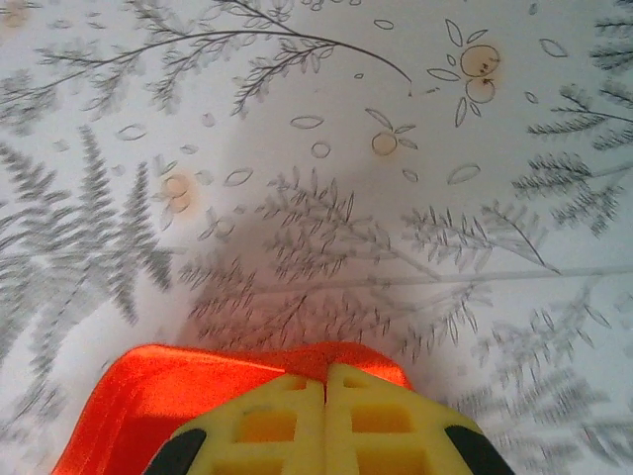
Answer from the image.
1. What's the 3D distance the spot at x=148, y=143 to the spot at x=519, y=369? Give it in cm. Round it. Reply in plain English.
I'd say 16 cm.
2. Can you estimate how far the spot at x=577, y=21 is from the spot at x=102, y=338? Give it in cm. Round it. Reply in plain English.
Best guess: 21 cm.
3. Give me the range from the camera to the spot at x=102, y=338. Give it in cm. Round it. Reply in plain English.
The spot at x=102, y=338 sits about 15 cm away.
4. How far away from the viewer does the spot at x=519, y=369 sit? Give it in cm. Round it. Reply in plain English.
Estimated at 13 cm.
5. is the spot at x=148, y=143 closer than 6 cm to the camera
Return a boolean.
False
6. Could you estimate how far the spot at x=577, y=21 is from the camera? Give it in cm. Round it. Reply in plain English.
The spot at x=577, y=21 sits about 13 cm away.
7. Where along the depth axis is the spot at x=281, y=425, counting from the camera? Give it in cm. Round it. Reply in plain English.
It's 7 cm away.
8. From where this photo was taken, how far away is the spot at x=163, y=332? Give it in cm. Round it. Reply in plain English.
It's roughly 15 cm from the lens.
